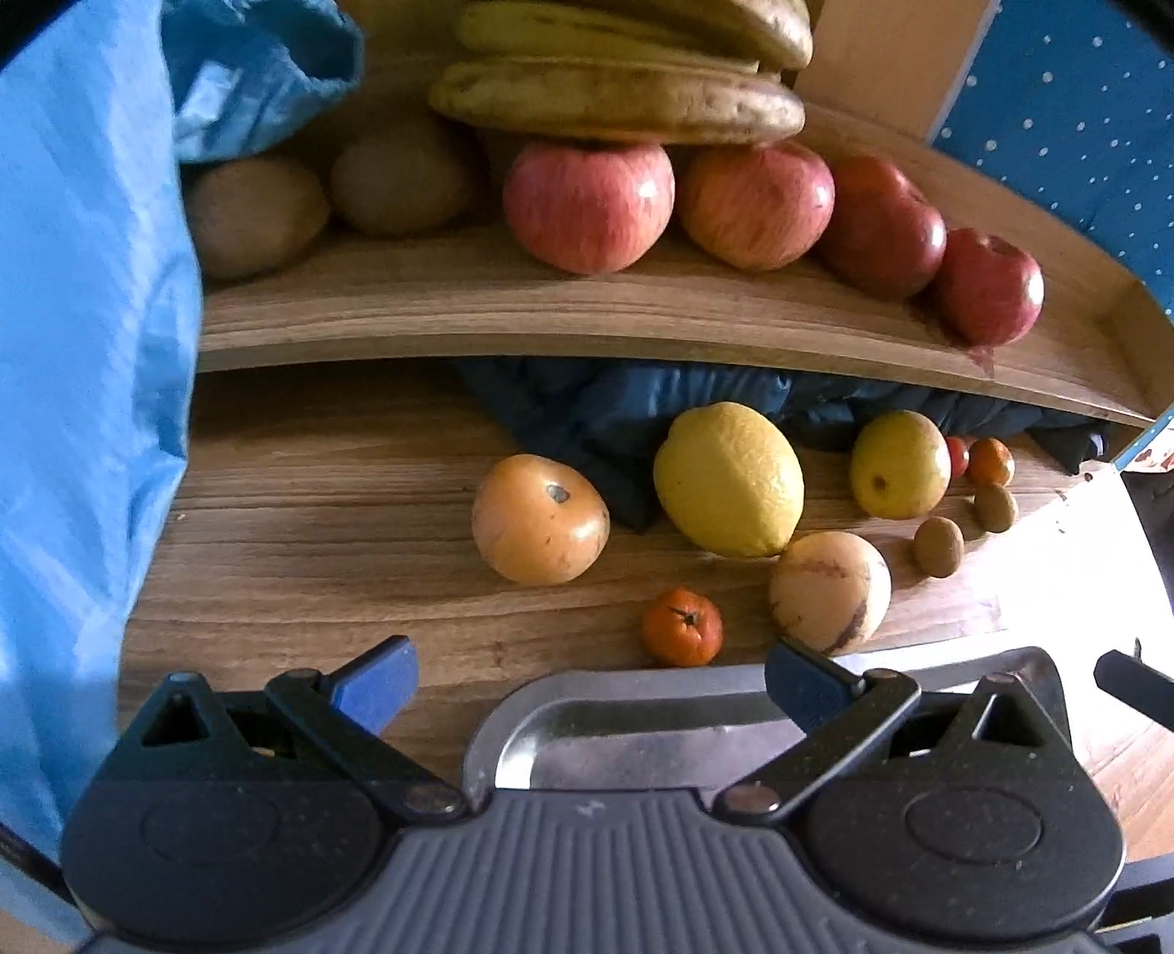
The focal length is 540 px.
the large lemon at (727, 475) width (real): 6 cm
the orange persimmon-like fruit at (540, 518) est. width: 5 cm
